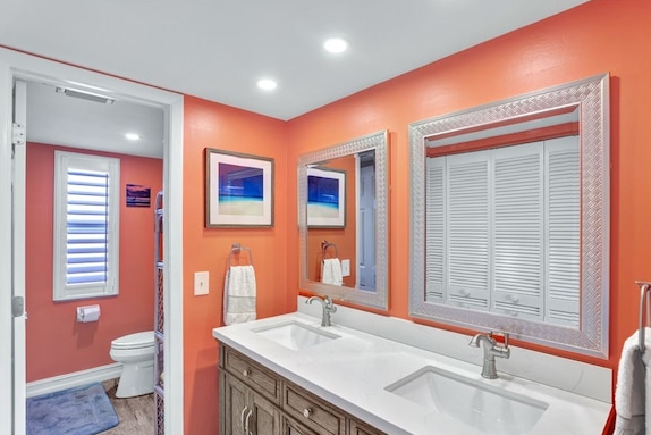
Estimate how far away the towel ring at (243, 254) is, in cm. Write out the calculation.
Edges: (229, 259), (253, 258)
True span ≈ 15.5 cm
Span in the image = sqrt((253 - 229)^2 + (259 - 258)^2) = 24 px
Focal length ≈ 340 px
Distance = focal length * true span / span in the image = 340 * 15.5 / 24 = 219.6 cm
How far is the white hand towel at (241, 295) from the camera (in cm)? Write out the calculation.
Edges: (239, 265), (239, 323)
True span ≈ 36.1 cm
Span in the image = 323 - 265 = 58 px
Distance = focal length * true span / span in the image = 340 * 36.1 / 58 = 211.6 cm
